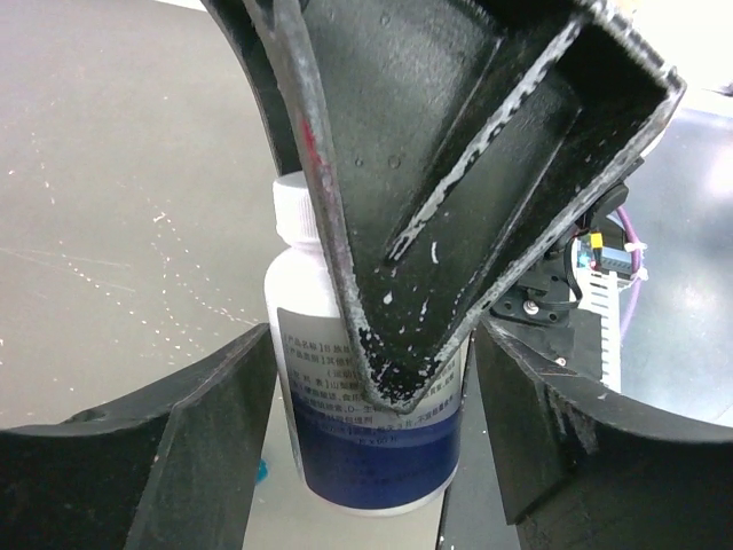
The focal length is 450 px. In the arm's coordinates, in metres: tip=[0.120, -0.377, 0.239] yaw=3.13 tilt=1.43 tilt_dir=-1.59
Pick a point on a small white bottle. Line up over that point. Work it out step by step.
Small white bottle: at (372, 463)
Spot straight below the gripper: (375, 333)
Gap right in the picture ≈ -0.001 m
Gap up in the picture ≈ -0.044 m
Picture right, in the arm's axes = (cos(yaw), sin(yaw)) = (cos(3.13), sin(3.13)) = (-1.000, 0.012)
Picture up, in the arm's axes = (-sin(yaw), cos(yaw)) = (-0.012, -1.000)
Move = gap right * picture right + gap up * picture up = -0.001 * (-1.000, 0.012) + (-0.044) * (-0.012, -1.000) = (0.002, 0.044) m
Target = tip + move = (0.120, -0.377) + (0.002, 0.044) = (0.122, -0.333) m
Length of the move = sqrt(0.002^2 + 0.044^2) = 0.044 m
Lined up already (within 0.02 m)? 0.044 >= 0.02, so no
